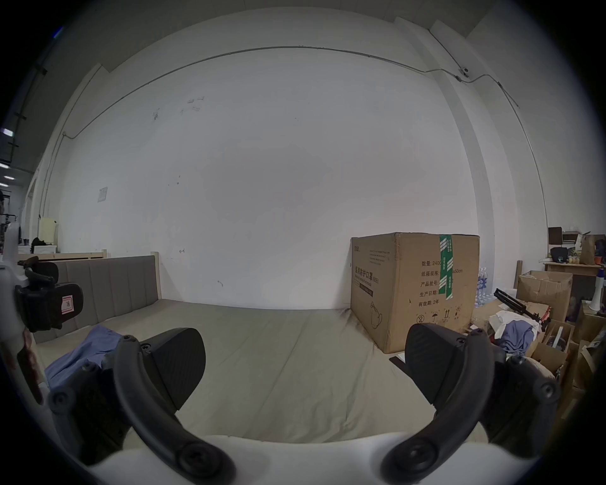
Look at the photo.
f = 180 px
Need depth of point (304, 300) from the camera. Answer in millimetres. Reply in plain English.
Seen from the camera, point (304, 300) lies at a depth of 1194mm.
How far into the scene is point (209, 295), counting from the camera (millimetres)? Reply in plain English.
In camera coordinates, point (209, 295) has a depth of 1171mm.
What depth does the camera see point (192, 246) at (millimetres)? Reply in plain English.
Point (192, 246) is at a depth of 1173mm.
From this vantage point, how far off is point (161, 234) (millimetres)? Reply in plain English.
In this image, the depth of point (161, 234) is roughly 1159mm.
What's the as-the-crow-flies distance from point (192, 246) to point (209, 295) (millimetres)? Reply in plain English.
Going straight from point (192, 246) to point (209, 295) covers 383mm.
